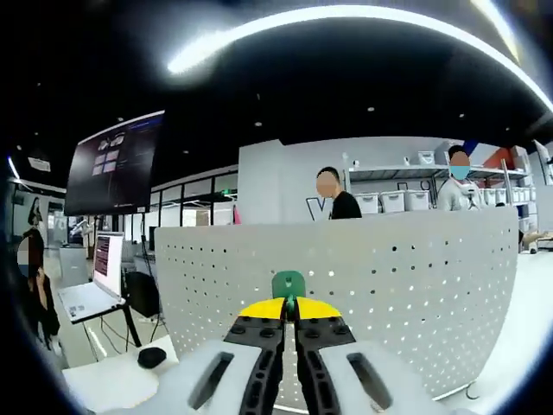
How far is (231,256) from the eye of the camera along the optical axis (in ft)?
0.830

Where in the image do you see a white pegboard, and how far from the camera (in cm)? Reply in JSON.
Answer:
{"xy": [363, 259], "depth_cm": 19.6}

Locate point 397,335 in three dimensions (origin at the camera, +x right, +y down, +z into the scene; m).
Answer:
(0.145, 0.162, 0.167)

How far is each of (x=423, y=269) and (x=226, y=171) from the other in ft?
13.266

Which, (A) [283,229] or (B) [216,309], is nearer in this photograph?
(A) [283,229]

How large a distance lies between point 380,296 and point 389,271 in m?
0.032

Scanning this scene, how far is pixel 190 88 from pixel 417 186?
362.1 cm

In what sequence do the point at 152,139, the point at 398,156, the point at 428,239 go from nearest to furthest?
1. the point at 428,239
2. the point at 152,139
3. the point at 398,156

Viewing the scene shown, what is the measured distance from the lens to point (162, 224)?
4.191 m

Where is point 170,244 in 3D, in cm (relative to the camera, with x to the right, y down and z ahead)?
(-23.0, 6.4, 30.5)

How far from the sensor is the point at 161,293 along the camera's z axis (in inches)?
12.31

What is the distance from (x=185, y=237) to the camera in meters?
0.290

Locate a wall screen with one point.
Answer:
[112, 164]

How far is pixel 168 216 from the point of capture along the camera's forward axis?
416.3 cm

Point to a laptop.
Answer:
[97, 281]

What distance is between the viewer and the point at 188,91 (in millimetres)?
1749

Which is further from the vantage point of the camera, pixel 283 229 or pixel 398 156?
pixel 398 156

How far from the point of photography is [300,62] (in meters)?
1.517

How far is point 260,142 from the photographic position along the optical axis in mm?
3029

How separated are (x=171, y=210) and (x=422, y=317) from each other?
5.162 meters
